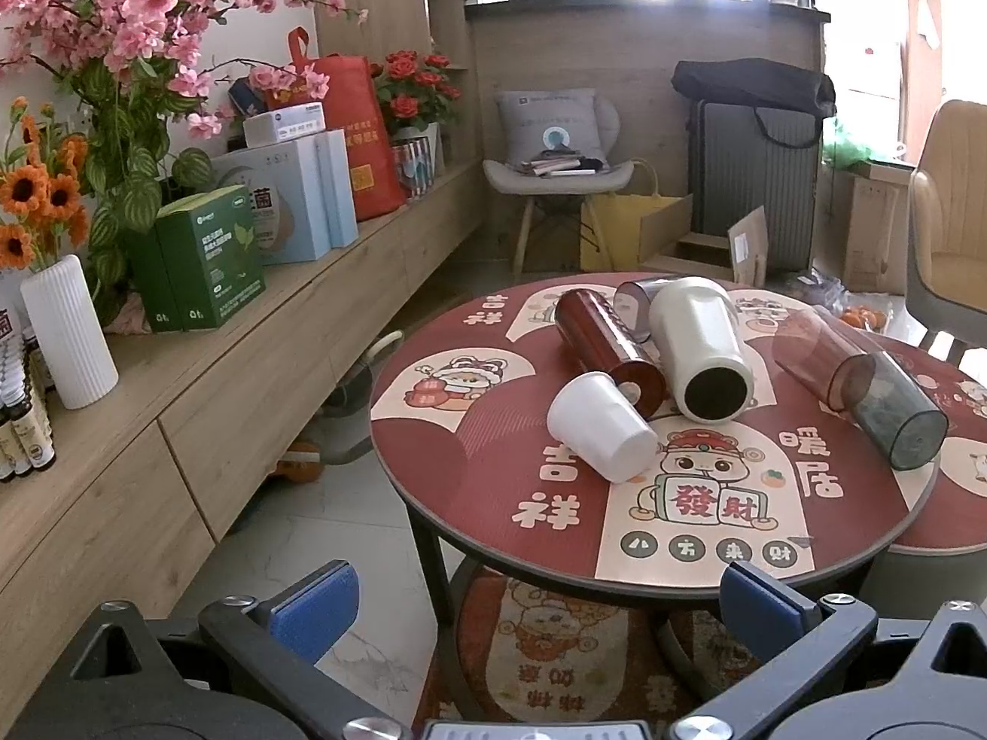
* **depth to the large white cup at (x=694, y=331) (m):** 0.452
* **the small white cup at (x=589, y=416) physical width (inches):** 2.1
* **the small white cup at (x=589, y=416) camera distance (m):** 0.394
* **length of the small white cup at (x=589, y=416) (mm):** 81
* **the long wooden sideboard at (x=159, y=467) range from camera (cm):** 57.6
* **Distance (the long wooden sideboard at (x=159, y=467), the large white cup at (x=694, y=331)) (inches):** 24.4
